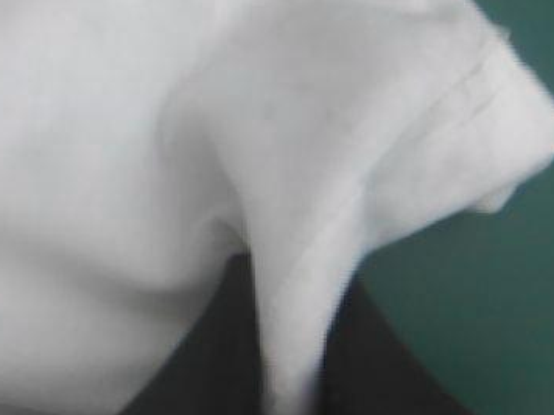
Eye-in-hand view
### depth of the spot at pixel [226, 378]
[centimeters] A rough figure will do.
9 cm or so.

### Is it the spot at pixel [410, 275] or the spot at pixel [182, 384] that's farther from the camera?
The spot at pixel [410, 275] is further away.

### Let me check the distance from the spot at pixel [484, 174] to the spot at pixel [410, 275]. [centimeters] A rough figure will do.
Around 3 cm, point to point.

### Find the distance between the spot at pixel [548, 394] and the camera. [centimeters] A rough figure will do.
I'd estimate 18 cm.

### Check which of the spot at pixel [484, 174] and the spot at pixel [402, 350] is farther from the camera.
I think the spot at pixel [484, 174].

